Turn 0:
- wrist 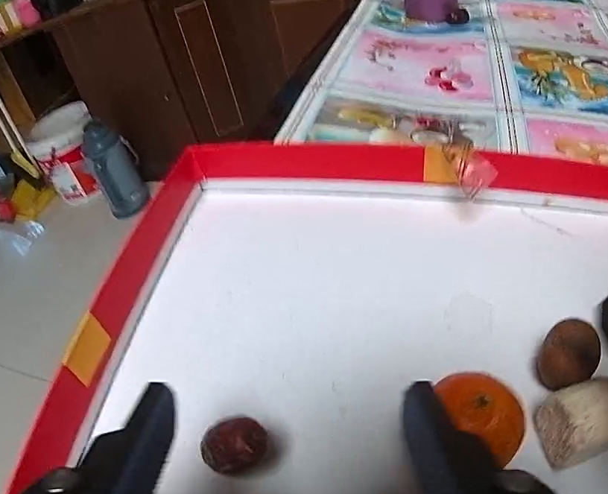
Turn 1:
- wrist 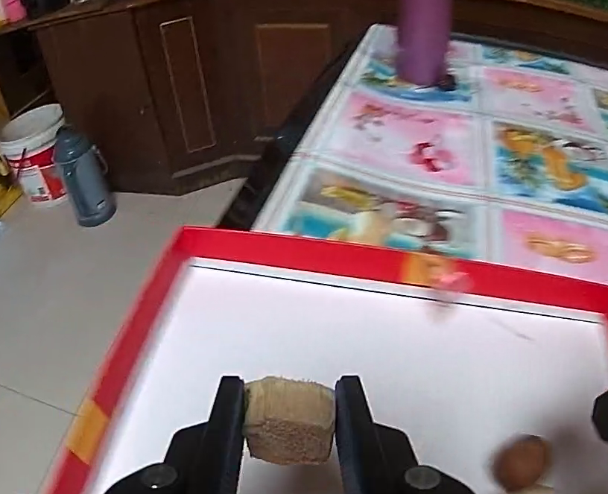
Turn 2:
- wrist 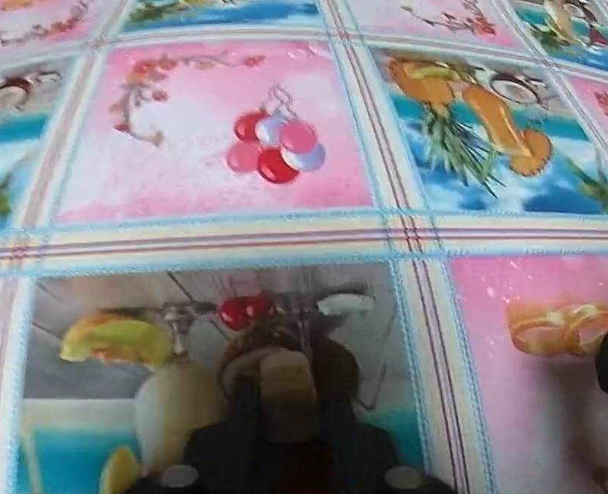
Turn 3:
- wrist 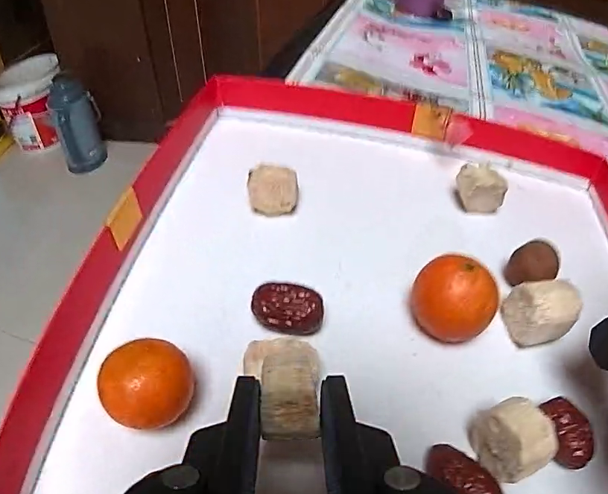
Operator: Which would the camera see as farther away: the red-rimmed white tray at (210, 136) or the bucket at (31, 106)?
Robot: the bucket
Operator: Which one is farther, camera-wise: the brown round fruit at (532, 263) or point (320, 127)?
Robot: point (320, 127)
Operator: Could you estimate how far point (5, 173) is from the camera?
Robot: 151.8 cm
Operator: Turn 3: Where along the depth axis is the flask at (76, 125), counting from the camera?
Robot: 137.3 cm
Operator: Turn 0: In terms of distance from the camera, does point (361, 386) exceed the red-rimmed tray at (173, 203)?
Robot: no
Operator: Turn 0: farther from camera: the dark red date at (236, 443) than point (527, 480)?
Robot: yes
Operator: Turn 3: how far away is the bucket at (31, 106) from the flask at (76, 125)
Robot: 27.3 cm
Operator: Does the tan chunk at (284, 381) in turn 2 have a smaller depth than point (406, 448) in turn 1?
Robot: no
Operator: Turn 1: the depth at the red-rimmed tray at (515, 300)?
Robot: 23.5 cm
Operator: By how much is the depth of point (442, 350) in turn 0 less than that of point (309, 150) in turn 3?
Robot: 9.6 cm
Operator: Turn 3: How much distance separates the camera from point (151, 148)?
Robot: 157.5 cm
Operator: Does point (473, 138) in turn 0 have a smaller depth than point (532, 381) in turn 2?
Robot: no
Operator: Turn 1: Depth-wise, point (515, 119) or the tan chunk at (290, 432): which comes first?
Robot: the tan chunk at (290, 432)
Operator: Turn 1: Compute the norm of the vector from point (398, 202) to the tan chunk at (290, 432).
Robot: 24.2 cm
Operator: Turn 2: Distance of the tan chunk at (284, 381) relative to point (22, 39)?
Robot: 27.8 cm
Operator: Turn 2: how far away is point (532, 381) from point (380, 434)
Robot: 7.1 cm
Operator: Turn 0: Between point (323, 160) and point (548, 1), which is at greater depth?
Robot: point (548, 1)
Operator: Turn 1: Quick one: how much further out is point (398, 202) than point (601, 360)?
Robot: 11.1 cm
